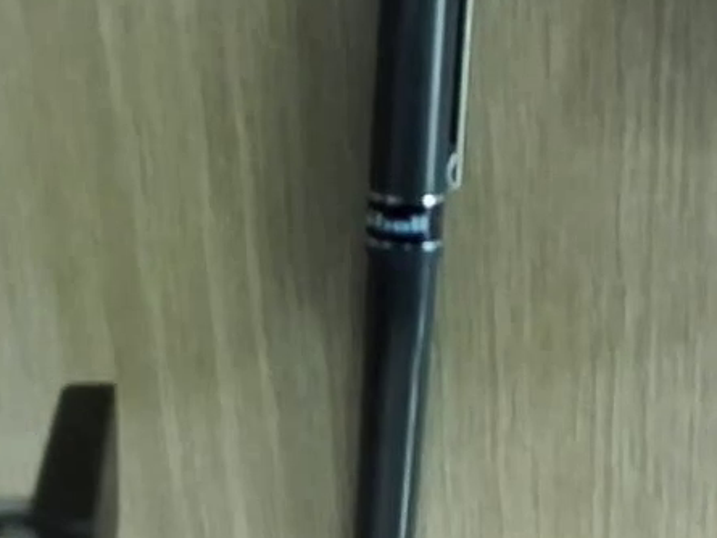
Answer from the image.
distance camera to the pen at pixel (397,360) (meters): 0.173
